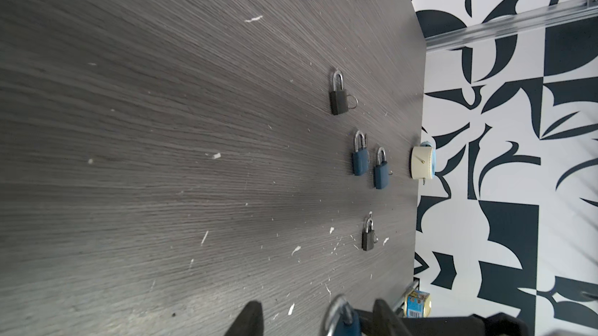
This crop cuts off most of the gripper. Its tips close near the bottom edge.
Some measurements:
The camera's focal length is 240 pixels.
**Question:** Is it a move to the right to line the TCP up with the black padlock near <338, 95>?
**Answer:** Yes.

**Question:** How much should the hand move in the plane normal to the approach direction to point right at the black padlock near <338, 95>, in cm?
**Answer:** 3.5 cm to the right / 3.5 cm up.

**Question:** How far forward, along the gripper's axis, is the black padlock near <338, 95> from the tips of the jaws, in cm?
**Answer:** 26.3 cm.

